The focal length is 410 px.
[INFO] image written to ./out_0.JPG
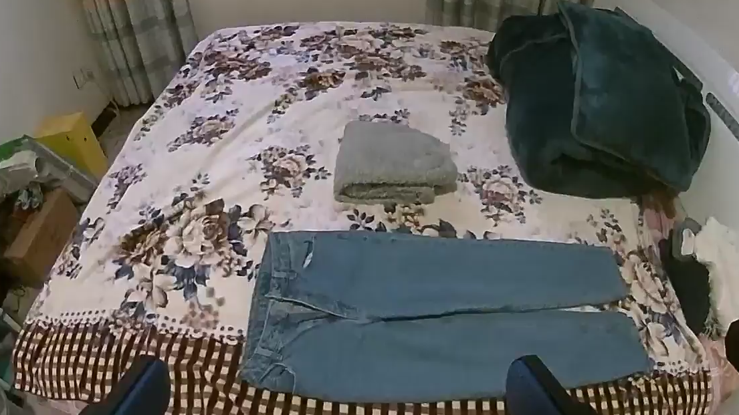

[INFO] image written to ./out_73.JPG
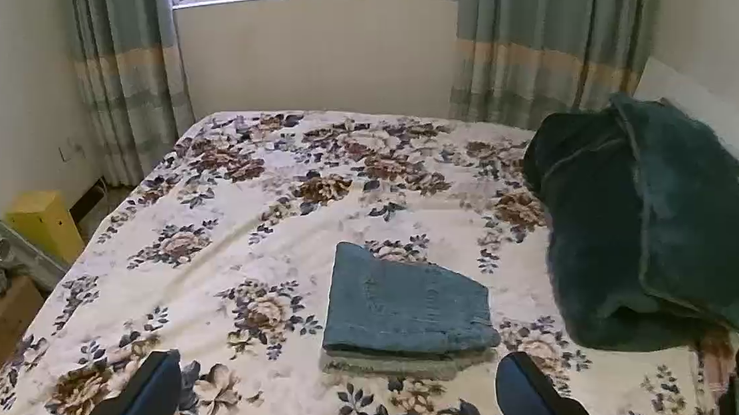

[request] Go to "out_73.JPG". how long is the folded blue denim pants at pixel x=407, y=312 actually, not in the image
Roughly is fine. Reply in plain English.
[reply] A ruler laid along the folded blue denim pants at pixel x=407, y=312 would read about 29 centimeters.
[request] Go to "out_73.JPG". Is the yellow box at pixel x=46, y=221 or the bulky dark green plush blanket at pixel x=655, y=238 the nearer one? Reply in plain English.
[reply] Looking at the yellow box at pixel x=46, y=221 and the bulky dark green plush blanket at pixel x=655, y=238, what sits nearer the lens is the bulky dark green plush blanket.
